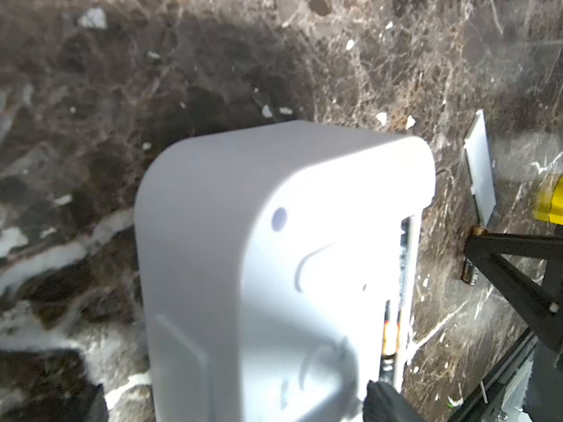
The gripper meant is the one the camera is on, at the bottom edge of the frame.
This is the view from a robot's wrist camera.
[request] Which direction, left or right, aligns the end effector with the white battery cover near <480, 169>?
[reply] right
[request] How far sideways must you move the gripper to be aligned with the gold-tipped battery near <470, 264>? Measure in cm. No need to be exact.
[reply] right: 19 centimetres
[request] Estimate depth: the gold-tipped battery near <470, 264>. Measure in cm. No need to be exact.
[reply] 29 centimetres
[request] If the end effector travels 40 centimetres straight along where it's pointed, does it stop short of the white battery cover near <480, 169>? True or false?
[reply] false
